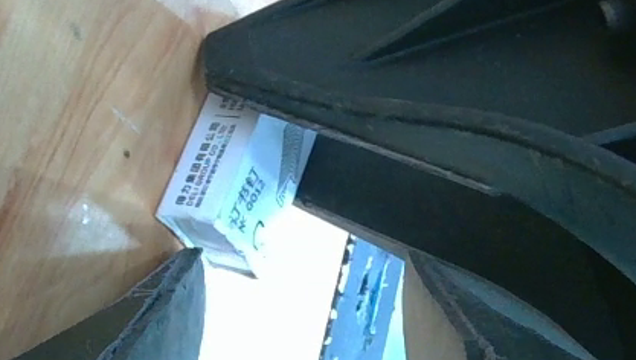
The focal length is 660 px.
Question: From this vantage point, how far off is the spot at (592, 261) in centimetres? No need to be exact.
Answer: 14 cm.

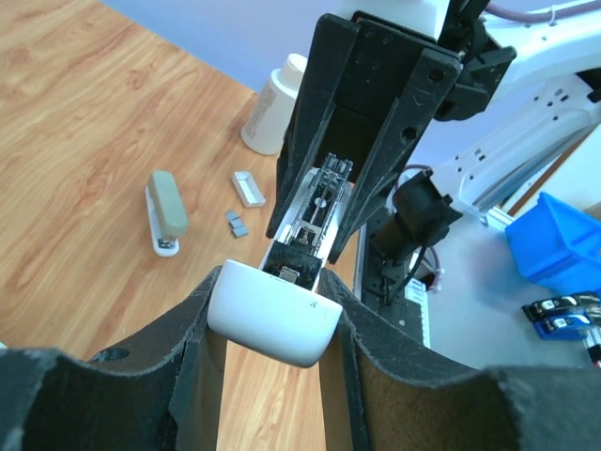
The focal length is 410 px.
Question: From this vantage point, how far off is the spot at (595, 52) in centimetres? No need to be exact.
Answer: 39 cm.

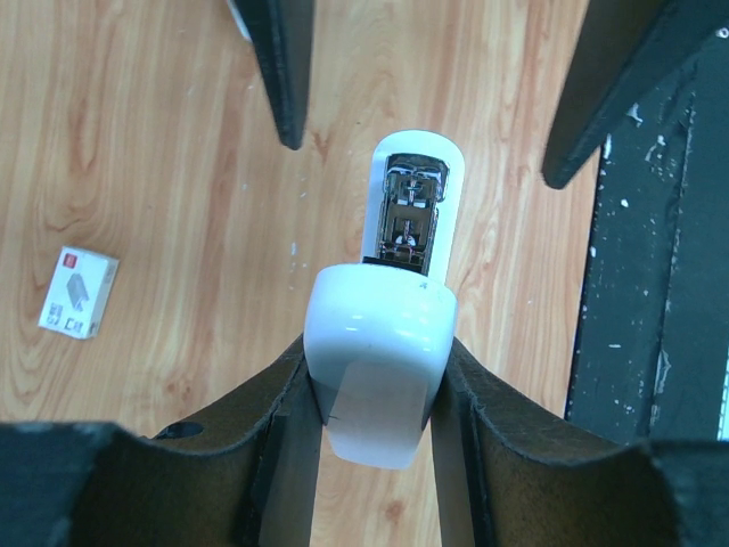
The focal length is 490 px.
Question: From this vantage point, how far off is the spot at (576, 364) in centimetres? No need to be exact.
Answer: 36 cm.

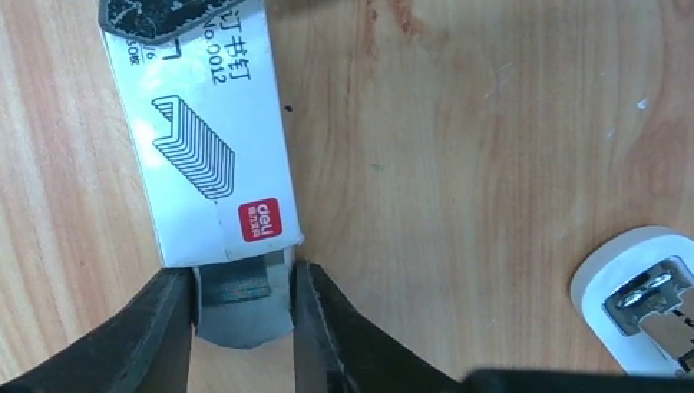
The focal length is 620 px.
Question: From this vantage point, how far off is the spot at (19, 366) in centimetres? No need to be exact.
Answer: 15 cm.

